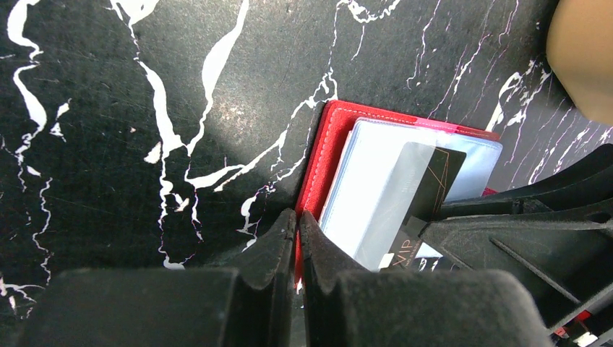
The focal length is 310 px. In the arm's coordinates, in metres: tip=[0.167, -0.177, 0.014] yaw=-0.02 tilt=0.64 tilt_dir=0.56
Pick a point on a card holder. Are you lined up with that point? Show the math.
Card holder: pixel (328, 144)
Going straight down, the gripper lands at: (293, 211)
Gap right in the picture ≈ 0.015 m
Gap up in the picture ≈ 0.033 m
Picture right, in the arm's axes = (cos(yaw), sin(yaw)) = (cos(-0.02), sin(-0.02)) = (1.000, -0.020)
Picture up, in the arm's axes = (-sin(yaw), cos(yaw)) = (0.020, 1.000)
Move = gap right · picture right + gap up · picture up = 0.015 · (1.000, -0.020) + 0.033 · (0.020, 1.000) = (0.016, 0.033) m
Target = tip + move = (0.167, -0.177) + (0.016, 0.033) = (0.183, -0.144) m
Distance to move = √(0.016² + 0.033²) = 0.037 m
Lined up (within 0.02 m)? 0.037 ≥ 0.02, so no
